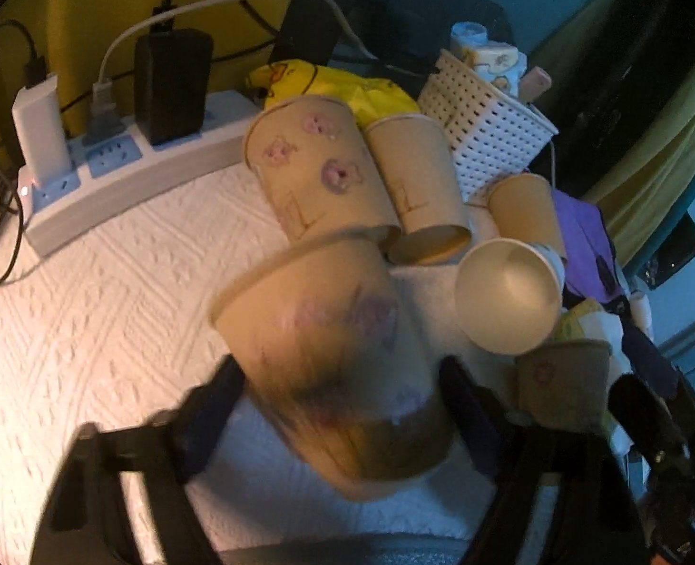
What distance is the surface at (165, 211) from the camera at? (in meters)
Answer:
~0.144 meters
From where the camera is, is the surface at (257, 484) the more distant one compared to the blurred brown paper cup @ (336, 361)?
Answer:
Yep
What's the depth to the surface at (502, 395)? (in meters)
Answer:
~0.164 meters
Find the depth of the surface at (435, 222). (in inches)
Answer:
~5.8 inches
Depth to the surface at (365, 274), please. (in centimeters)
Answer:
~8.6 centimeters
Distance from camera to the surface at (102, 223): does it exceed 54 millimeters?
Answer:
Yep
